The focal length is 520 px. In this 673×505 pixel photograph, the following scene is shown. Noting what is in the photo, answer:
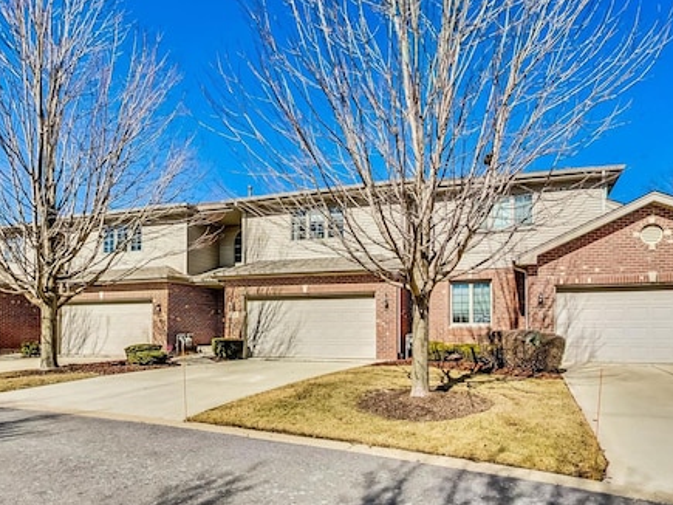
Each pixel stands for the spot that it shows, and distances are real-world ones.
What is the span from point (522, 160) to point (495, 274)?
9076mm

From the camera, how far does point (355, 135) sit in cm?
742

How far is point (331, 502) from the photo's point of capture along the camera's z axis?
443 centimetres

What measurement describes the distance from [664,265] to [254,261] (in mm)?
12937

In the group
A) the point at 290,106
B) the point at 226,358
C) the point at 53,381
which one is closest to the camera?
the point at 290,106

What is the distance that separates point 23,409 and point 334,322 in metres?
9.48

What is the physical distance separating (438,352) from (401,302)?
257cm

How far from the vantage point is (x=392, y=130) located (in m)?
7.44

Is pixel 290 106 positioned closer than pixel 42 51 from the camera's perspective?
Yes

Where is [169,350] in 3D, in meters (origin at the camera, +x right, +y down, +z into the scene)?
(-5.93, 3.50, 18.63)

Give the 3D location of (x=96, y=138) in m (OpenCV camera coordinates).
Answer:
(-6.25, -2.96, 13.74)

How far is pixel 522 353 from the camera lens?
12078 millimetres

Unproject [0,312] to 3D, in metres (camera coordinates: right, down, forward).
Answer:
(-13.18, 2.35, 20.72)

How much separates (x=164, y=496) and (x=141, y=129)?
455 inches

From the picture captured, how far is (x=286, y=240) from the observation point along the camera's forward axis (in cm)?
1901

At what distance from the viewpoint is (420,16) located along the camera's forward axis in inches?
288

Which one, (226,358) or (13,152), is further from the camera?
(226,358)

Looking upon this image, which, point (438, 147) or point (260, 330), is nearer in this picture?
point (438, 147)

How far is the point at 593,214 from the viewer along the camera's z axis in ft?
51.8

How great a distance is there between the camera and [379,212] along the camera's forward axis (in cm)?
744

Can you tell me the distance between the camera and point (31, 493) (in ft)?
15.6

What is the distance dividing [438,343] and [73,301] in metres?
14.3

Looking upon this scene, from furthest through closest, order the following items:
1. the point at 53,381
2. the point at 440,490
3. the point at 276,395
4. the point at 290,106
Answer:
the point at 53,381
the point at 276,395
the point at 290,106
the point at 440,490
